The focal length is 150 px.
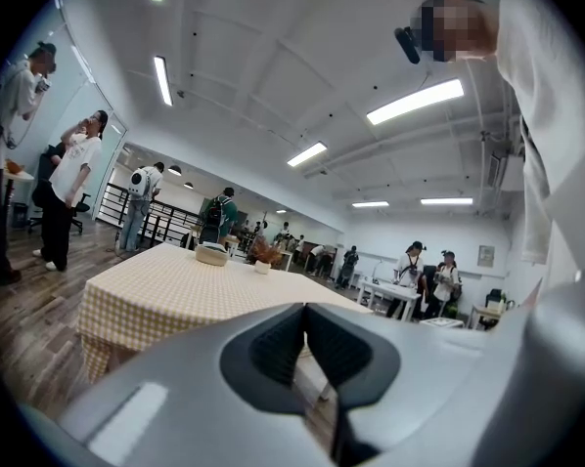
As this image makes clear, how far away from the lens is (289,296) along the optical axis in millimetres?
717

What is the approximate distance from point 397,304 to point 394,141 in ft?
10.609

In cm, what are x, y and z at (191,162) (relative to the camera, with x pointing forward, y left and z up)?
(307.3, 252.9, 173.8)

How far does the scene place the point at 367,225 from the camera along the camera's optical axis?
5.337 metres

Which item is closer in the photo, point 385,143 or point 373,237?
point 385,143

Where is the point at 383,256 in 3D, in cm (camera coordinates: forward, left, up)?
(458.8, -316.6, -81.8)

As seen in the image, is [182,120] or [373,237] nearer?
[182,120]

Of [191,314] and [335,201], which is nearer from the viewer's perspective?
[191,314]

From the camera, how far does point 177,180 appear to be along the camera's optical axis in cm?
493.2

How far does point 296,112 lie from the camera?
2573 millimetres

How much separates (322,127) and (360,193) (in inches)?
105.39

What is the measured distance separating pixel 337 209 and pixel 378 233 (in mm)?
1872

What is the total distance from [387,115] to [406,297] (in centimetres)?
236.8

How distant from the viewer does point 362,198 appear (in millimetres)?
4847

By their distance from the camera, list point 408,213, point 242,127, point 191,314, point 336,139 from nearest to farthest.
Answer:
point 191,314
point 336,139
point 242,127
point 408,213

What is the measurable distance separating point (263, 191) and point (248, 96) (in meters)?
2.450

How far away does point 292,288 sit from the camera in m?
0.882

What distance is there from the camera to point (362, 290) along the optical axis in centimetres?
215.9

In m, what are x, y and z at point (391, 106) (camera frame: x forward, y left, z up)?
(1.173, -1.142, 1.496)

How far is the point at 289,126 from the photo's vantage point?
3001 millimetres

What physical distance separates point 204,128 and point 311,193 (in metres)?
3.847

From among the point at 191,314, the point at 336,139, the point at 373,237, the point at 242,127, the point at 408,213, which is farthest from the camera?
the point at 373,237

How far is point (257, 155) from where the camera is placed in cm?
393.5
